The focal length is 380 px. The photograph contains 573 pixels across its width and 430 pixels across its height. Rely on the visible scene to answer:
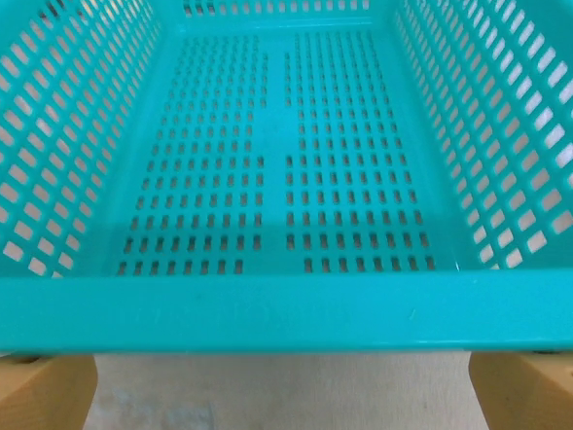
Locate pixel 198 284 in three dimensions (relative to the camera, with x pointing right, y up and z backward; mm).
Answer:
(-20, -15, -84)

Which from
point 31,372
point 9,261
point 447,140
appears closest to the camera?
point 31,372

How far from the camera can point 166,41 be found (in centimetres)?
32.9

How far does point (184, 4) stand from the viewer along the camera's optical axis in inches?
13.11

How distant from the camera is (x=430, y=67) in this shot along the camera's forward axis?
10.16 inches

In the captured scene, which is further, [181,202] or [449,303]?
[181,202]

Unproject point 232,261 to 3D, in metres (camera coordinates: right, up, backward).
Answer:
(-0.029, -0.025, -0.204)

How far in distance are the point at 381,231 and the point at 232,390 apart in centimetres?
11.3

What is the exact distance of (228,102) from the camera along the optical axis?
28.7 cm

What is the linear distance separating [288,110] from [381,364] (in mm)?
182

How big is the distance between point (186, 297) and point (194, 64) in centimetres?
28.0

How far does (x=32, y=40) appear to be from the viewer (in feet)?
0.600

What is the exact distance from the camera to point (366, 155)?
0.815 ft

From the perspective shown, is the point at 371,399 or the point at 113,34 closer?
the point at 371,399

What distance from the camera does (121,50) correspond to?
263 millimetres

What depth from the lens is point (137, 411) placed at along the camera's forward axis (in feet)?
0.546

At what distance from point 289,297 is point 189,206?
0.158 m

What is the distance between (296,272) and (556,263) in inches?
4.42

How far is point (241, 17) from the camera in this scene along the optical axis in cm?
34.1

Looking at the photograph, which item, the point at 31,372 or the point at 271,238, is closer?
the point at 31,372

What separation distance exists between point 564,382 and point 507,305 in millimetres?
17

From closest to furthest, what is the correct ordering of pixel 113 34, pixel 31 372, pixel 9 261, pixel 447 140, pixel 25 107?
pixel 31 372 < pixel 9 261 < pixel 25 107 < pixel 447 140 < pixel 113 34

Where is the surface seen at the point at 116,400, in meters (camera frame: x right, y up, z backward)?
(-0.077, -0.084, -0.169)
